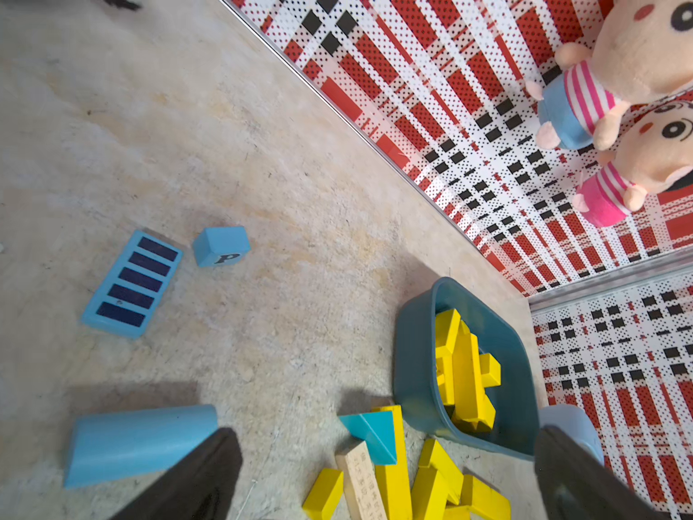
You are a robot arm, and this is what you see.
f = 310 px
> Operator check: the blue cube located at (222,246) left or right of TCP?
left
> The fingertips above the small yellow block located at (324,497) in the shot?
Yes
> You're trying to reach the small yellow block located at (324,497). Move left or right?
left
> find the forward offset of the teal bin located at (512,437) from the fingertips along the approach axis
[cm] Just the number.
21.9
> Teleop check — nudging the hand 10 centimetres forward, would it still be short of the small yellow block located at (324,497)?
No
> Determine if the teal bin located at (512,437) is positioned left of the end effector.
No
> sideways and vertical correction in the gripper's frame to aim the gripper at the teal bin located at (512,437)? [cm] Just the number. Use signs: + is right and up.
(17.7, -30.0)
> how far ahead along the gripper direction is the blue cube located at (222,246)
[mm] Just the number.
136
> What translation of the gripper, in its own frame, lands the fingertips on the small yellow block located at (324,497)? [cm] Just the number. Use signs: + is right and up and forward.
(-4.3, -14.7, 6.3)
